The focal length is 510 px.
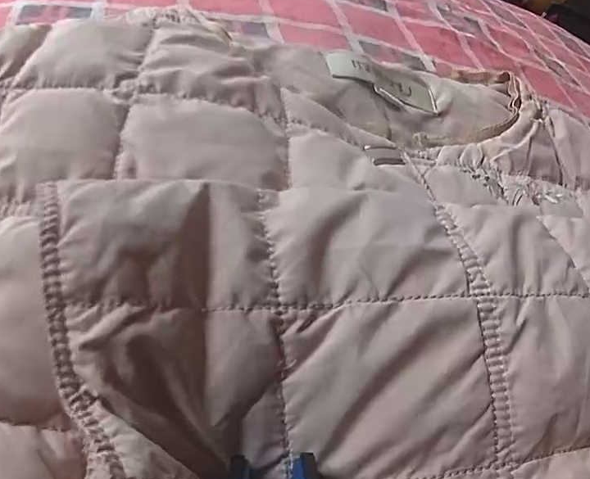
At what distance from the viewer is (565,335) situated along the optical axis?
0.14m

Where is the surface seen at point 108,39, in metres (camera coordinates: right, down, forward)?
(-0.077, -0.090, 0.195)

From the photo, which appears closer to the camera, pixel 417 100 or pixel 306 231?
pixel 306 231

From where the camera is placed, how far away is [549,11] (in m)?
1.94

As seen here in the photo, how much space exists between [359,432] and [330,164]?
97 mm

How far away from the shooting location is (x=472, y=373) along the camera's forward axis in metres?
0.13

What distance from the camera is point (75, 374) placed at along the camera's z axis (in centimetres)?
10.6

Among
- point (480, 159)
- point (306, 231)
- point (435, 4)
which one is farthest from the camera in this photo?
point (435, 4)

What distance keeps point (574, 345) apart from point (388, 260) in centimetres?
6.7

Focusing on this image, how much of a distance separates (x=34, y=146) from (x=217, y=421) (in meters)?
0.11

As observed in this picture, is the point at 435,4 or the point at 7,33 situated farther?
the point at 435,4

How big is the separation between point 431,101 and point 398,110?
28 mm

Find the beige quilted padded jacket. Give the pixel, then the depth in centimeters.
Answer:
(134, 273), 12.3 centimeters

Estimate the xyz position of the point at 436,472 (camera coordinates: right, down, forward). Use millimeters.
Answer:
(38, 60, 119)

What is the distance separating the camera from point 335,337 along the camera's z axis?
130 millimetres

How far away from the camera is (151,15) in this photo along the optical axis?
0.22m

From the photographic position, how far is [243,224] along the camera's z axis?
0.14m

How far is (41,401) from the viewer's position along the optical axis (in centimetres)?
10.1
